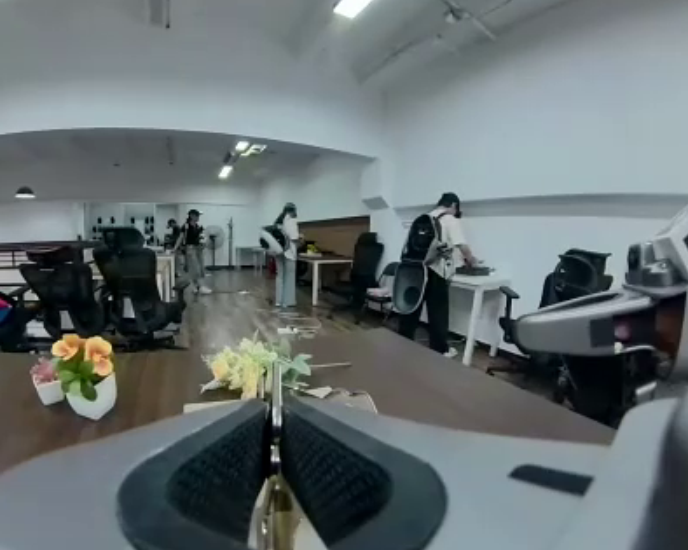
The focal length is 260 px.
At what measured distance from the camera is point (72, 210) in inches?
102.82

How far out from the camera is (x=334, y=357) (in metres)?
0.68

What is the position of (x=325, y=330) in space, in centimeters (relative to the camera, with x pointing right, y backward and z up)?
(-19.0, -291.6, -62.2)

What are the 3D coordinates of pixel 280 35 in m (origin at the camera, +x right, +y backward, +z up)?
(-0.539, -2.257, 2.708)

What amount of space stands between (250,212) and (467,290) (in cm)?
391.6

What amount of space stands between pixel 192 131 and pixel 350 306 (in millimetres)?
2955

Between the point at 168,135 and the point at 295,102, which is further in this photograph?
the point at 295,102

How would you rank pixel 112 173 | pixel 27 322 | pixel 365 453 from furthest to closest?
pixel 112 173, pixel 27 322, pixel 365 453

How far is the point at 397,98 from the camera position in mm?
2945

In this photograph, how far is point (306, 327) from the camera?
9.662 feet

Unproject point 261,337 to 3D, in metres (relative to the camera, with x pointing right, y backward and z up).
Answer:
(-0.783, -2.435, -0.626)

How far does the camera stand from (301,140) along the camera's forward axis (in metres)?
2.67

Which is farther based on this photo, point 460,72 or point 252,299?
point 252,299

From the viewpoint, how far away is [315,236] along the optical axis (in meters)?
4.93

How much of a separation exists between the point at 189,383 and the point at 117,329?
157.1cm

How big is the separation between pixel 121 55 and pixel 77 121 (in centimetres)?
83.8

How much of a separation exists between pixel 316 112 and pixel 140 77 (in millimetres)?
1953

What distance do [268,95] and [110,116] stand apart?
1653 mm

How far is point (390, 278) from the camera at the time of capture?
3.36 metres

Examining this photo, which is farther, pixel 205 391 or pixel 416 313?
pixel 416 313

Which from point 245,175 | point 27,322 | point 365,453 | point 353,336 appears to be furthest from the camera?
point 245,175

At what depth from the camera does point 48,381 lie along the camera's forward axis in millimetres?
245

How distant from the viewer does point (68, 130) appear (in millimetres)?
1356
